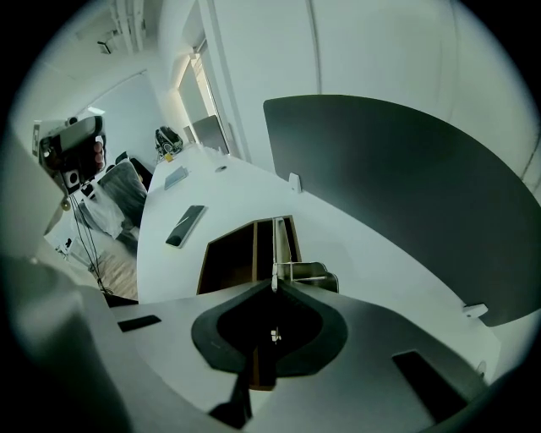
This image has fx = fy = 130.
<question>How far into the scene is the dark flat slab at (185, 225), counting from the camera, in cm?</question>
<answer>36.4</answer>
